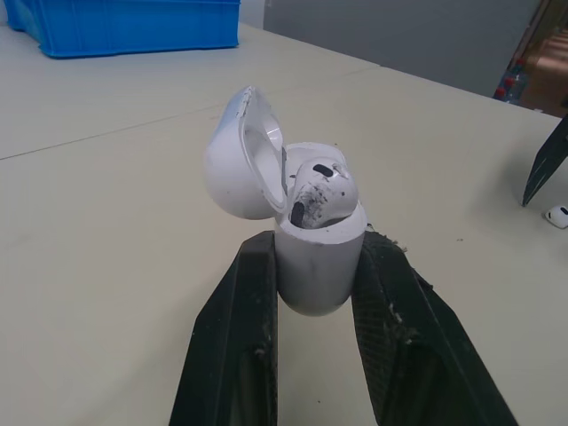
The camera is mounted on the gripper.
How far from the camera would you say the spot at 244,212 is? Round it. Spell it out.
seven centimetres
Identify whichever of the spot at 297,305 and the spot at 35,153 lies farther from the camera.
the spot at 35,153
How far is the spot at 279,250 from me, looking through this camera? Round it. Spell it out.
eight centimetres
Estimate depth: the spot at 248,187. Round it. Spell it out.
seven centimetres
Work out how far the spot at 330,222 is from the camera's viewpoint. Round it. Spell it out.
seven centimetres
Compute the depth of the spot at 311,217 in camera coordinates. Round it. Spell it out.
seven centimetres
